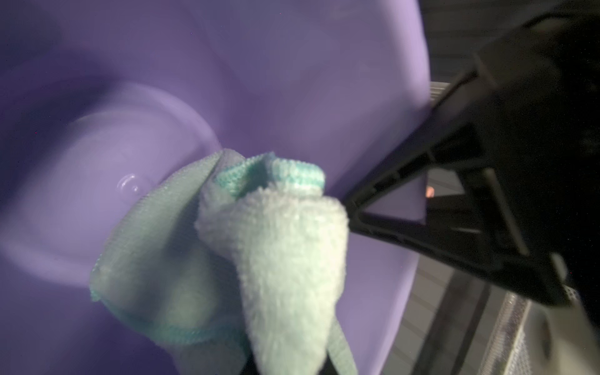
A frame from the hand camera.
### Is the inner wall at x=292, y=64 or the bunched cloth at x=285, y=242 the nearer one?
The bunched cloth

### Can you tell how far the point at x=432, y=112 is from the camera, in centimetres? Roughly is fine.
7 cm

### Give the depth of the point at x=127, y=36 relative to the camera. Use centimetres. Roughly is fine.
12 cm

